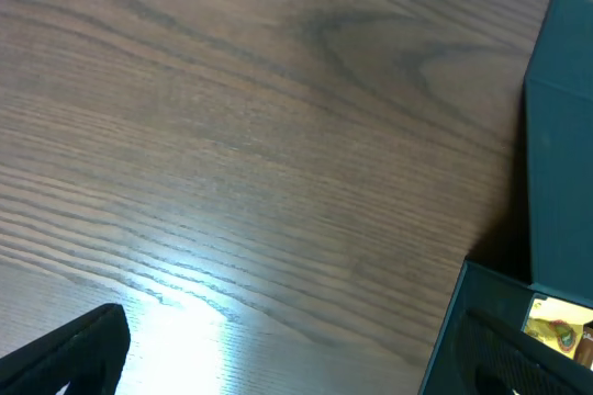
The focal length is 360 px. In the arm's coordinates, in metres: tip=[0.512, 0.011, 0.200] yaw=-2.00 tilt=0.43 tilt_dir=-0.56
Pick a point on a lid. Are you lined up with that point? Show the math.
Lid: pixel (582, 71)
Going straight down, the gripper lands at: (271, 229)
Error right in the picture ≈ 0.263 m
Error up in the picture ≈ 0.138 m
Picture right, in the arm's axes = (cos(yaw), sin(yaw)) = (cos(-2.00), sin(-2.00)) = (-0.416, -0.909)
Picture up, in the arm's axes = (-sin(yaw), cos(yaw)) = (0.909, -0.416)
Move = error right * picture right + error up * picture up = 0.263 * (-0.416, -0.909) + 0.138 * (0.909, -0.416) = (0.016, -0.296) m
Goal = tip + move = (0.512, 0.011) + (0.016, -0.296) = (0.528, -0.285) m
Distance to move = sqrt(0.016^2 + (-0.296)^2) = 0.296 m
Lined up (within 0.02 m)? 0.296 >= 0.02, so no
